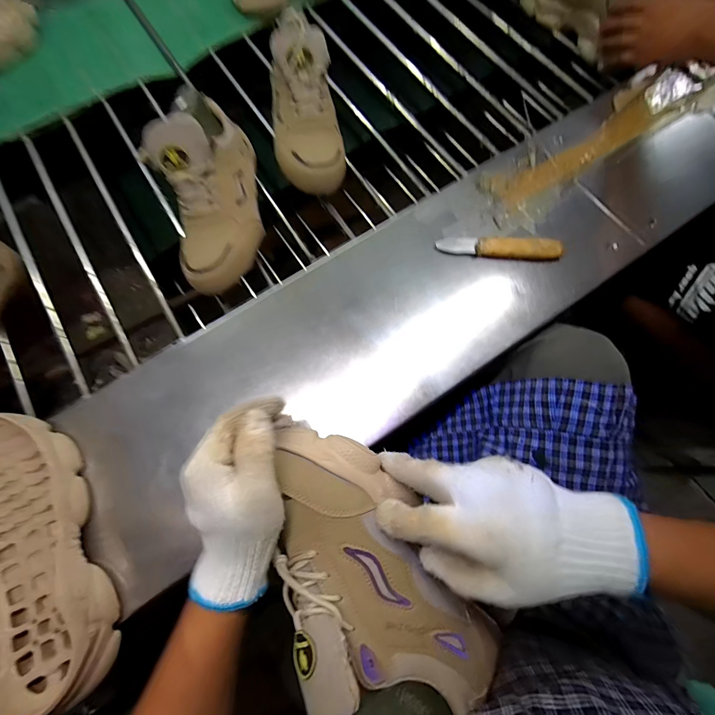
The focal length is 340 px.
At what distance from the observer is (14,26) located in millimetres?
620

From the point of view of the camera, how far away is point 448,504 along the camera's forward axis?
0.260 meters

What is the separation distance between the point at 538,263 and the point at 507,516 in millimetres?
353

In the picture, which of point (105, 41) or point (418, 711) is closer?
point (418, 711)

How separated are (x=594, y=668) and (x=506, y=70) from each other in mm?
841

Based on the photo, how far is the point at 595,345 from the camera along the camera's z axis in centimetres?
40.3

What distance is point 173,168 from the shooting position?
0.413 m

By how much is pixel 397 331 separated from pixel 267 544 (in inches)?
10.78

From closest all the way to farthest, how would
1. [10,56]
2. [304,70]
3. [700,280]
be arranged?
[304,70], [700,280], [10,56]

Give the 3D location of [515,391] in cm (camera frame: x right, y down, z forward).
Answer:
(20.0, 4.4, 43.0)

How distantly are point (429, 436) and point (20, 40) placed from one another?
101.2 cm

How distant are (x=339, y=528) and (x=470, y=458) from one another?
0.806 ft

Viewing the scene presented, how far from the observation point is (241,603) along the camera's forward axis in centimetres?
25.5

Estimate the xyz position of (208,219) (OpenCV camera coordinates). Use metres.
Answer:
(-0.191, -0.177, 0.435)

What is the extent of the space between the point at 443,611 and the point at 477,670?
4.8 centimetres

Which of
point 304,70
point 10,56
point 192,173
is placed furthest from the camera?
point 10,56

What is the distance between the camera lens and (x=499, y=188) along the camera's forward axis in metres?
0.485

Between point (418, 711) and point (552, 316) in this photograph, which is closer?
point (418, 711)

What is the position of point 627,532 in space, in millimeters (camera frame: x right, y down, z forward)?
(190, 123, 238)

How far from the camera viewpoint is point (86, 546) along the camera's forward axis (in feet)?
1.172

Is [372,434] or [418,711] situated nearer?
[418,711]

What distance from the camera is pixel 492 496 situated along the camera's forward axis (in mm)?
247

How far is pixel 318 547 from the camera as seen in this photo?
27.1cm
